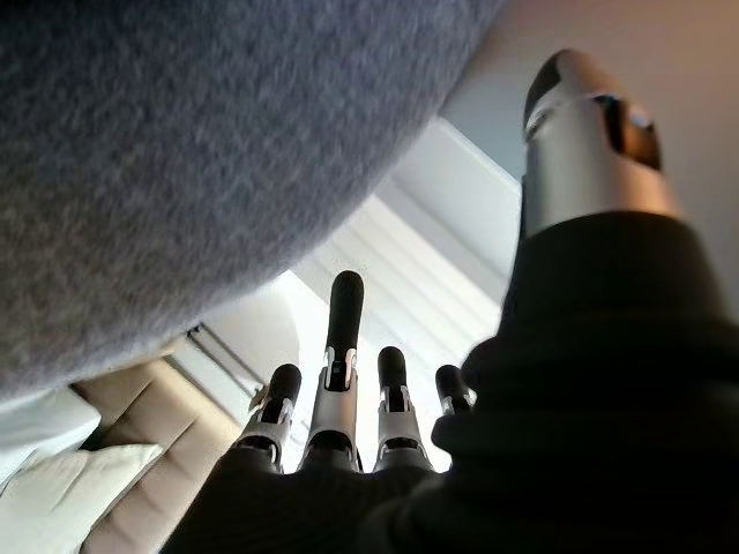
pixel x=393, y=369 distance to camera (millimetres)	133
